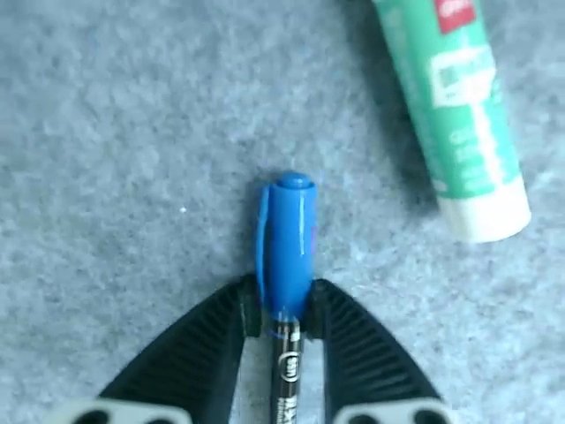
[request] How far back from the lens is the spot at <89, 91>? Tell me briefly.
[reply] Measured from the camera, the spot at <89, 91> is 0.098m away.
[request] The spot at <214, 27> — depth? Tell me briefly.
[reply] Along the camera's viewing axis, the spot at <214, 27> is 0.094m out.
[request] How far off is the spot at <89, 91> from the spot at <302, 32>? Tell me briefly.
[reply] The distance separating the spot at <302, 32> and the spot at <89, 91> is roughly 0.054m.
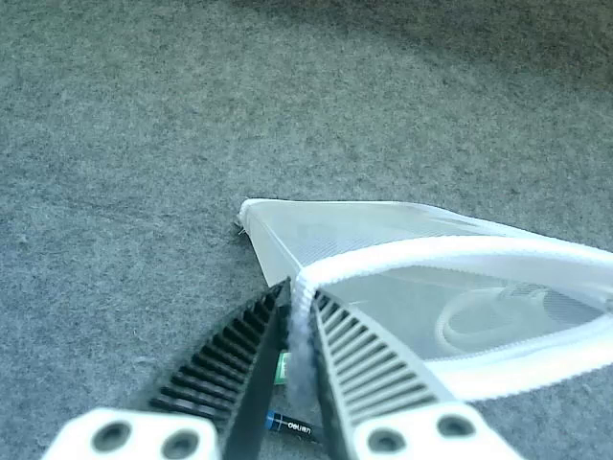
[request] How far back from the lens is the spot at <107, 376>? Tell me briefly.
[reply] Measured from the camera, the spot at <107, 376> is 0.282m away.
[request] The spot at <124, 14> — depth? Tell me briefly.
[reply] Along the camera's viewing axis, the spot at <124, 14> is 0.352m out.
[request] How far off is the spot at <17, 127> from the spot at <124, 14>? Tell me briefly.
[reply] The distance separating the spot at <124, 14> and the spot at <17, 127> is roughly 0.123m.
